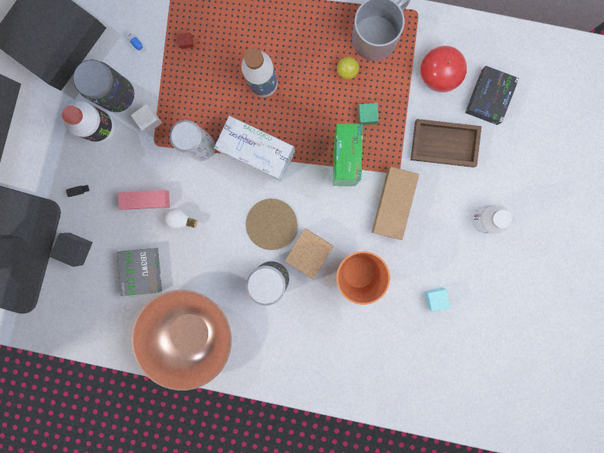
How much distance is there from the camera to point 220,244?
3.508ft

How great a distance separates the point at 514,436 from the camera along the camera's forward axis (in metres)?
1.055

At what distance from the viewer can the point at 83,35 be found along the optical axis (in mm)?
1024

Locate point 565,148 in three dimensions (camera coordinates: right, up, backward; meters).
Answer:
(0.483, 0.143, -1.049)

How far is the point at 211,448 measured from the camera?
1999mm

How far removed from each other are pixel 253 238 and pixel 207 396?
112.0 centimetres

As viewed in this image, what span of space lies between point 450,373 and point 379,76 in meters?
0.565

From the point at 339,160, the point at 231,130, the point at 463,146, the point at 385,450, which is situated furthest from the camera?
the point at 385,450

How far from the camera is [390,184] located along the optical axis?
3.342 ft

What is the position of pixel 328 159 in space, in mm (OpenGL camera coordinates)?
(50, 124, -1061)

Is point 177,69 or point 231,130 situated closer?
point 231,130

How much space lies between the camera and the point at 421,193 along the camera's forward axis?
3.470ft

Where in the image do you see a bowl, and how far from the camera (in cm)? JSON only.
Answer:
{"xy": [181, 339], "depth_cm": 106.8}

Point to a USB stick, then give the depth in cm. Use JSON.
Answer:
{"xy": [77, 191], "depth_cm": 106.7}

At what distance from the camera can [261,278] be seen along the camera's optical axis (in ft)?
3.100

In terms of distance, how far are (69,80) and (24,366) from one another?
4.352 feet

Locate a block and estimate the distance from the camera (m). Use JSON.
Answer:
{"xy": [71, 249], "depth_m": 1.030}

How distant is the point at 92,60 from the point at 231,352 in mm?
566

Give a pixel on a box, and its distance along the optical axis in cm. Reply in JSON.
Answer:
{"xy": [347, 154], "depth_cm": 89.3}

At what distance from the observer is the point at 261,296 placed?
0.945 m
